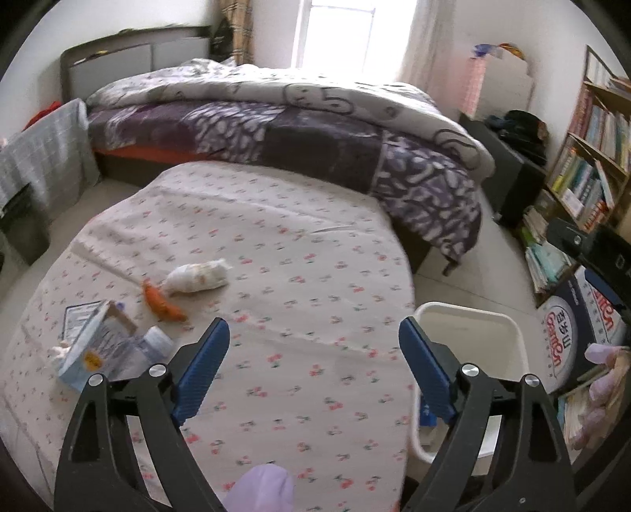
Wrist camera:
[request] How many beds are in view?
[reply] Just one.
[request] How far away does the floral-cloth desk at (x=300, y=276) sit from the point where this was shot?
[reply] approx. 31.7 cm
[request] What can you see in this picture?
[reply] A bedroom with a cloth-covered table holding a few small items in front of a bed, with a white bin and a full bookshelf to the right and black gripper jaws with blue pads in the foreground.
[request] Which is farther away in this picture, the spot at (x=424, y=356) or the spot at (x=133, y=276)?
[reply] the spot at (x=133, y=276)
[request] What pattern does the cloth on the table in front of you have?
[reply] It has small pinkish-red flowers scattered on a pale background.
